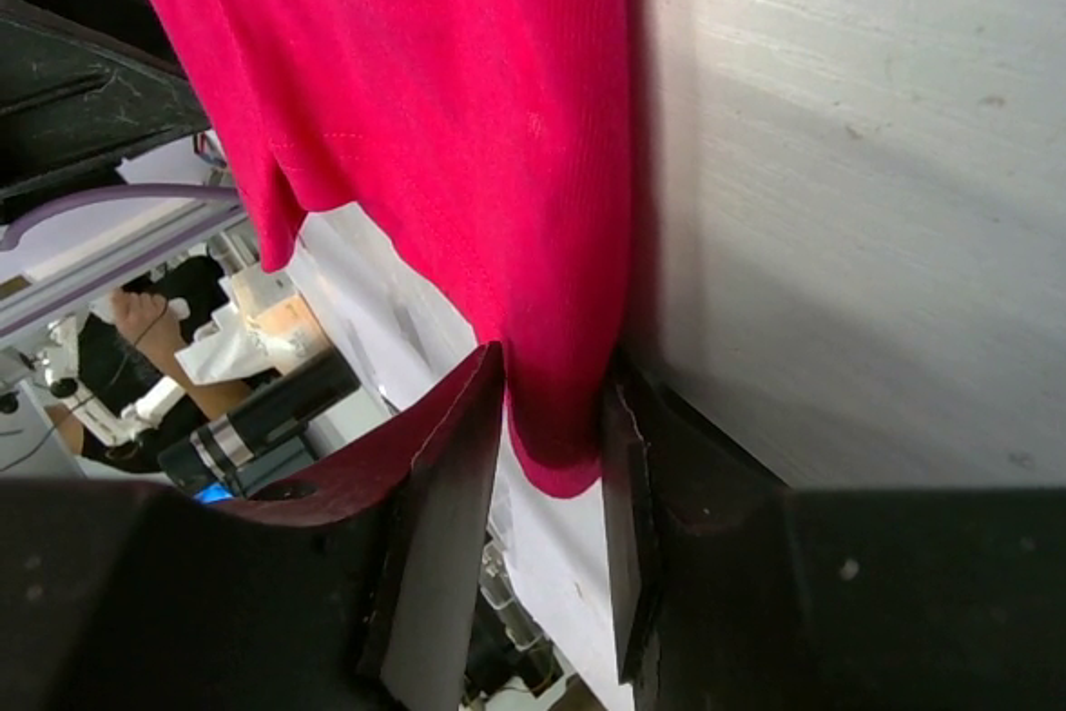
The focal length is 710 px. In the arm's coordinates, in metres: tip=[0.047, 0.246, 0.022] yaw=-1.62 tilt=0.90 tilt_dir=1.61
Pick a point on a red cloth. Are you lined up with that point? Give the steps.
Red cloth: at (392, 17)
Going straight down, the gripper lands at: (588, 340)
Gap right in the picture ≈ -0.038 m
Gap up in the picture ≈ 0.063 m
Picture right, in the arm's axes = (cos(yaw), sin(yaw)) = (cos(-1.62), sin(-1.62)) = (-0.049, -0.999)
Picture up, in the arm's axes = (-sin(yaw), cos(yaw)) = (0.999, -0.049)
Move = gap right * picture right + gap up * picture up = -0.038 * (-0.049, -0.999) + 0.063 * (0.999, -0.049) = (0.065, 0.035) m
New position = tip + move = (0.047, 0.246) + (0.065, 0.035) = (0.112, 0.281) m
Length of the move = sqrt(0.065^2 + 0.035^2) = 0.074 m
Lined up (within 0.02 m)? 0.074 >= 0.02, so no
